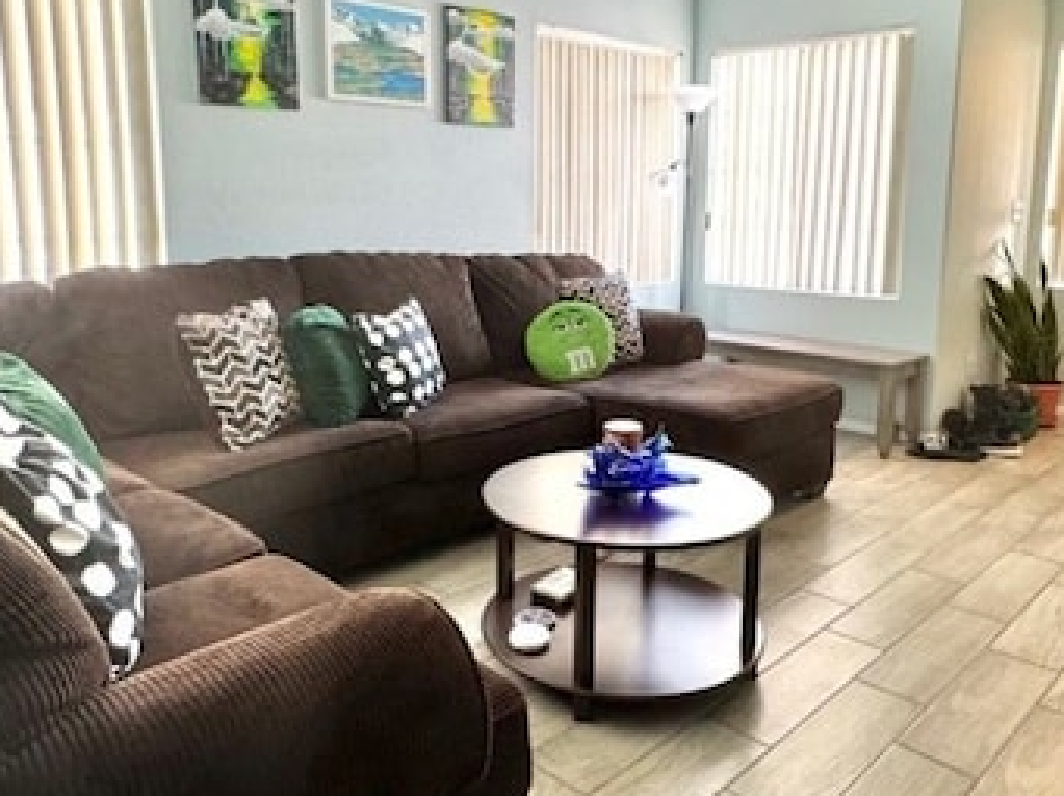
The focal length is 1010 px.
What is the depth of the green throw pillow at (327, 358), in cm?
314.4
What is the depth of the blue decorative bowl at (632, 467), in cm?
252.7
